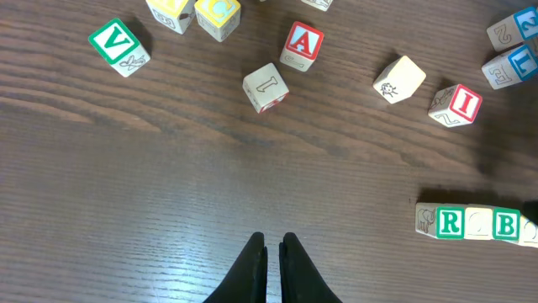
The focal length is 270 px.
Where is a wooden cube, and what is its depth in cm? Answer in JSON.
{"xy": [455, 108], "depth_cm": 26.1}
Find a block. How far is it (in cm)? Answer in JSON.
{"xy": [113, 40], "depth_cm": 22.0}
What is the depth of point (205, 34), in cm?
26.2
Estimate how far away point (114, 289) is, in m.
0.24
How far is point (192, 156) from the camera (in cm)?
25.4
